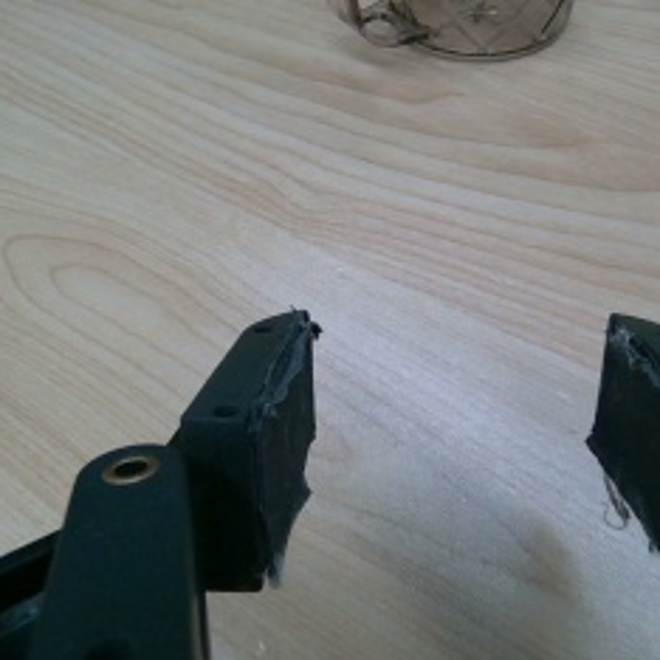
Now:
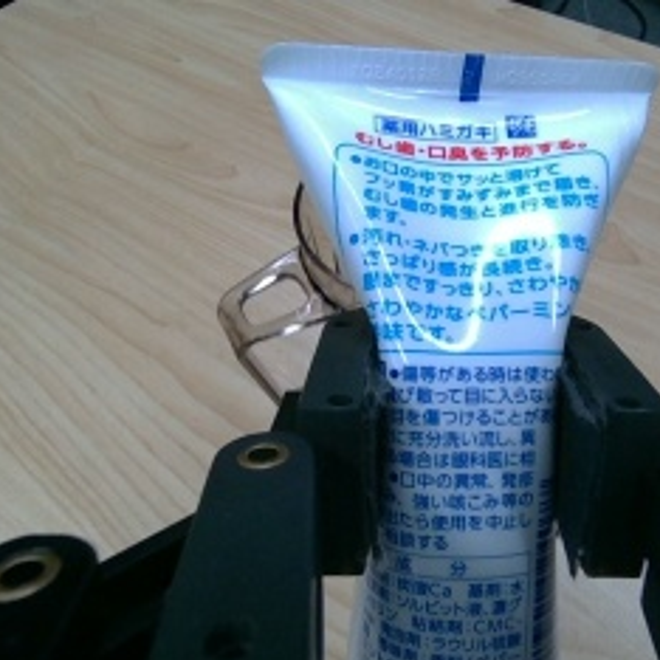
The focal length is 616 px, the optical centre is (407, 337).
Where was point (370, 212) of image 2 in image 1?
out of view
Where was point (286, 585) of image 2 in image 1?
on the gripper
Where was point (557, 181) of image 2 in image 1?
out of view
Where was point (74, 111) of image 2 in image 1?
out of view
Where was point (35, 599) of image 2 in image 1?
on the gripper
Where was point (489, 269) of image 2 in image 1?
out of view
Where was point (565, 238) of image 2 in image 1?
out of view
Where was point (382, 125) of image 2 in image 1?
out of view
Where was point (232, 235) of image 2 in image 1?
out of view
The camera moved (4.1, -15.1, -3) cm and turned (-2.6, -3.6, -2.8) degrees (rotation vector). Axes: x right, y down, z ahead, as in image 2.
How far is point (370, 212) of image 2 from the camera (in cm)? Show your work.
Same point in image 1: out of view, so can't triangulate
Depth ≈ 8.8 cm
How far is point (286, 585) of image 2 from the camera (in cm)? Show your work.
Same point in image 1: it moves with the camera, so can't triangulate
Depth ≈ 5.3 cm
